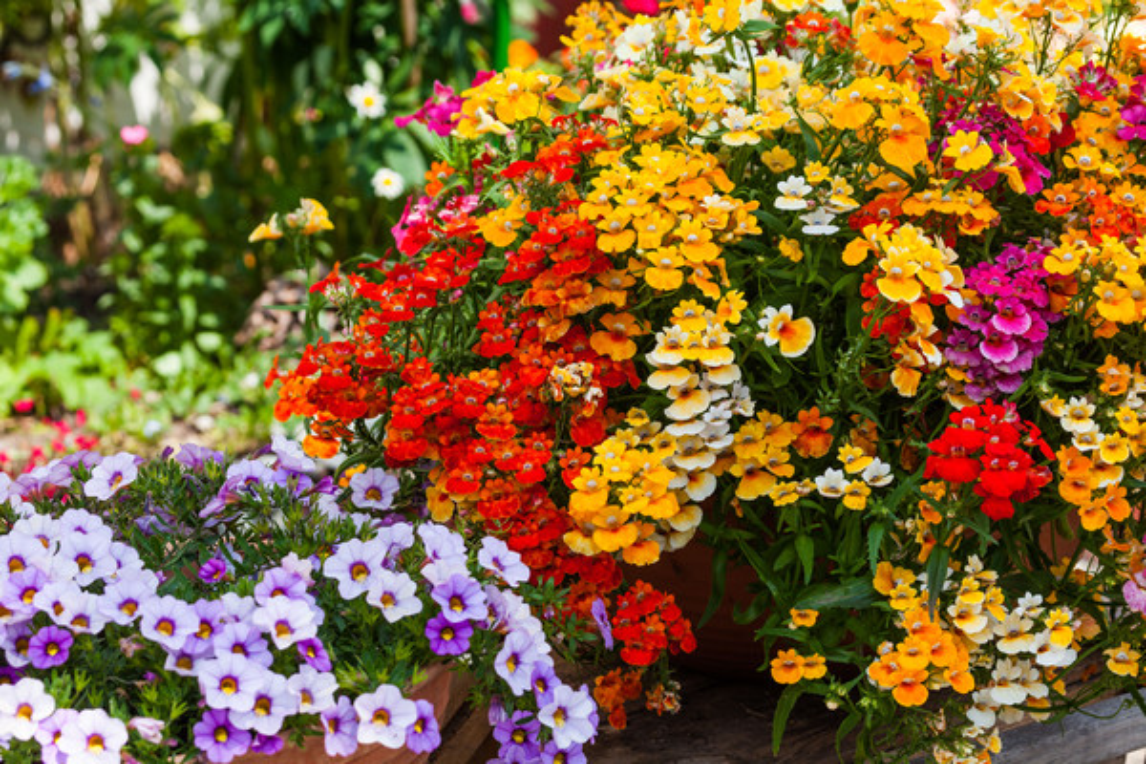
What is the direct line distance between the purple flower at pixel [232, 682] and the flower cluster at pixel [990, 457]? Use a full sentence.
The purple flower at pixel [232, 682] and the flower cluster at pixel [990, 457] are 13.5 in apart.
Tell me how wide the green leaf at pixel [837, 594] is. Use a full sentence.
The span of the green leaf at pixel [837, 594] from edge to edge is 0.4 in.
Let's figure out how wide the purple flower at pixel [232, 682] is. Use a full sentence.
Side to side, the width of the purple flower at pixel [232, 682] is about 1.1 in.
Hey, how wide's the flower cluster at pixel [990, 457]? Use a full sentence.
The estimated width of the flower cluster at pixel [990, 457] is 2.0 in.
Quick one: depth of the green leaf at pixel [837, 594]? Use a full sentence.
Looking through the camera, the green leaf at pixel [837, 594] is about 34.1 in away.
